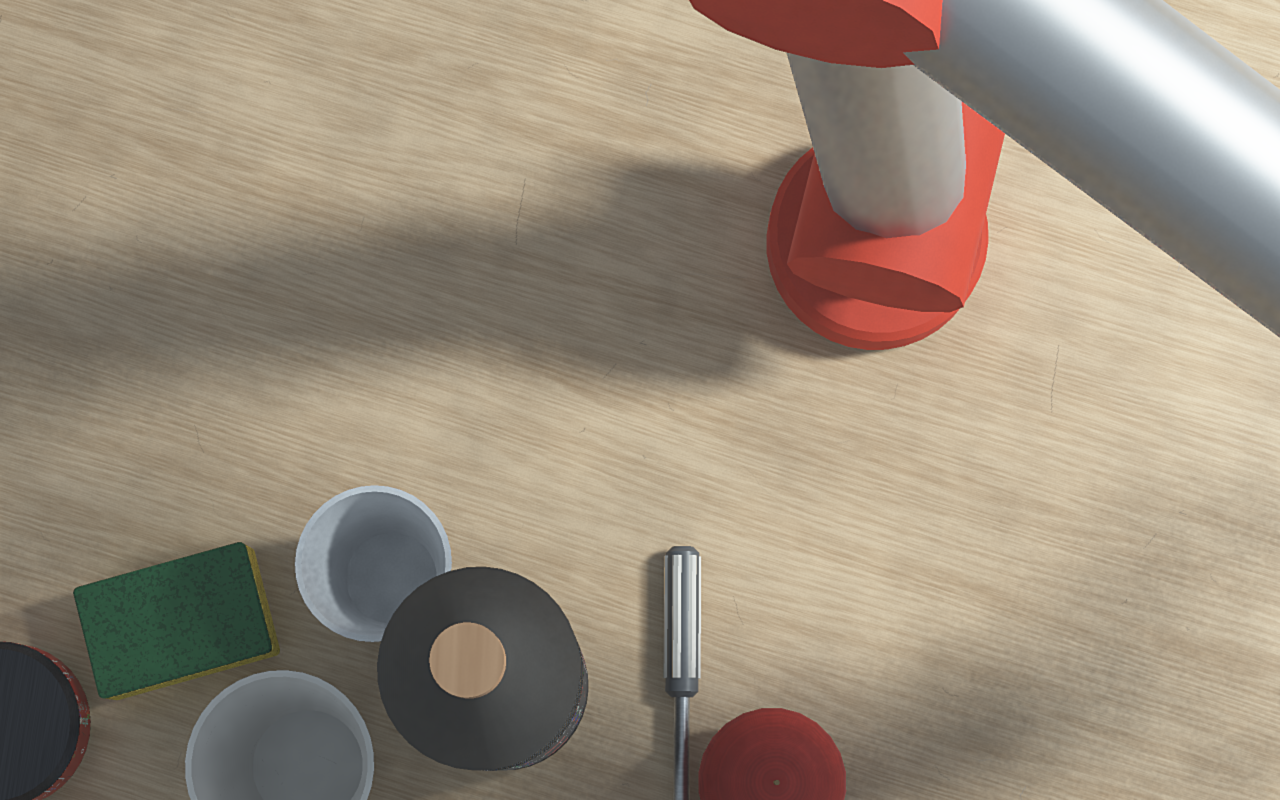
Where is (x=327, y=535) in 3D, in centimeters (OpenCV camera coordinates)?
(-15.7, 6.8, 125.6)

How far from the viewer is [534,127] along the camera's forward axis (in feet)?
4.446

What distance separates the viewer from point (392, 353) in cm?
133.7

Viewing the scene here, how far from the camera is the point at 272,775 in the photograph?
130.0 cm

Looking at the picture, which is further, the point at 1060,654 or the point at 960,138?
the point at 1060,654

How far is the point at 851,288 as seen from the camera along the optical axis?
4.059 feet

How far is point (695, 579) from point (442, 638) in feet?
1.042

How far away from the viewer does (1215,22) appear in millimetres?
1366

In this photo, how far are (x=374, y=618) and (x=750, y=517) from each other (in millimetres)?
205

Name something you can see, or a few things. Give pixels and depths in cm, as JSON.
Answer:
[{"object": "sponge", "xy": [176, 621], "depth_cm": 127.8}, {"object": "bottle", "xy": [482, 671], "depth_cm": 100.3}]

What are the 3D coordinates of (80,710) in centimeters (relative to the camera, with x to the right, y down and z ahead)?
(-28.7, 15.9, 128.2)

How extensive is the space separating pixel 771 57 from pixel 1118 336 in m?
0.241

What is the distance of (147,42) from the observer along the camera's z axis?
4.466ft

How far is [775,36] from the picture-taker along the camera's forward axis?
2.836 ft

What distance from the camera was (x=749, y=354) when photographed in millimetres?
1337

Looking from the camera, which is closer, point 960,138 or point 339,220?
point 960,138

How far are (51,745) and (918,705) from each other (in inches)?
17.62

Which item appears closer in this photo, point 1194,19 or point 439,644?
point 439,644
